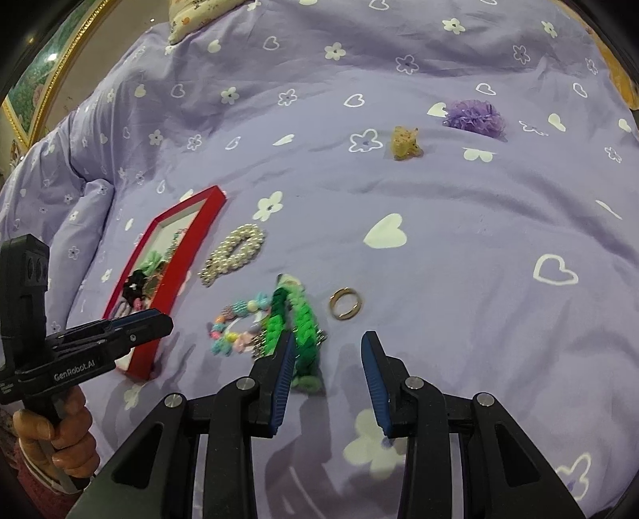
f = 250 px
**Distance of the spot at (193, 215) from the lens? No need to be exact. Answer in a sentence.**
From where the picture was taken, the spot at (193, 215) is about 37 cm away.

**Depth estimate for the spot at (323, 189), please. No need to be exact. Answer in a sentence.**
From the look of it, the spot at (323, 189) is 25 cm from the camera.

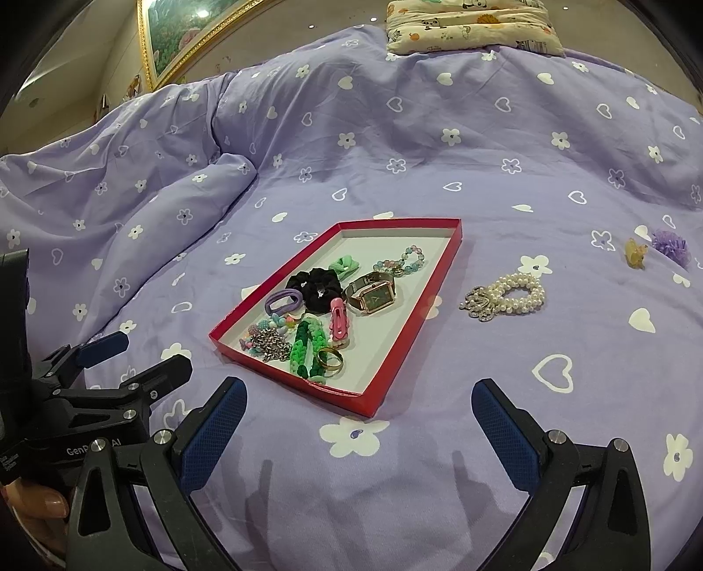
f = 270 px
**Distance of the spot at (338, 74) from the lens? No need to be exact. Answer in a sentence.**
From where the picture was taken, the spot at (338, 74) is about 48 cm away.

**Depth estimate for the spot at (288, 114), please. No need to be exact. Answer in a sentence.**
From the look of it, the spot at (288, 114) is 58 cm from the camera.

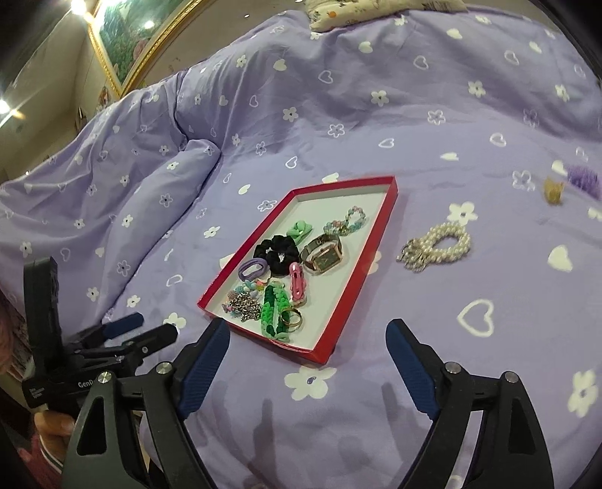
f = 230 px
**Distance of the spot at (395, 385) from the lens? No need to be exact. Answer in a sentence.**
From where the picture was taken, the spot at (395, 385) is about 14 cm away.

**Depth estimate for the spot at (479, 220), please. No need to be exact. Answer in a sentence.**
From the look of it, the spot at (479, 220) is 22 cm from the camera.

